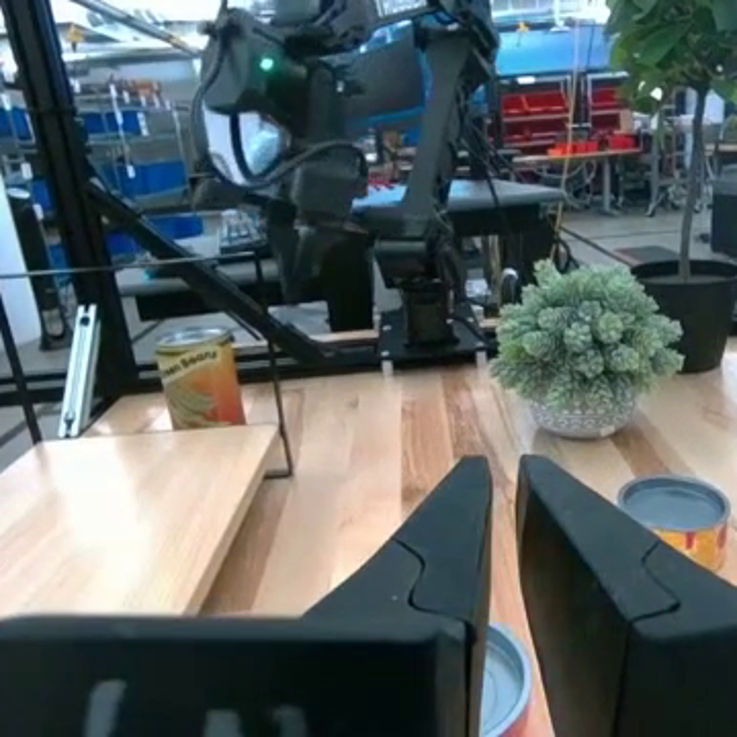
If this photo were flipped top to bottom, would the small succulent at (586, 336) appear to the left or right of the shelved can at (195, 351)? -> right
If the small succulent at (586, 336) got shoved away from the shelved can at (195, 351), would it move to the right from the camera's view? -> yes
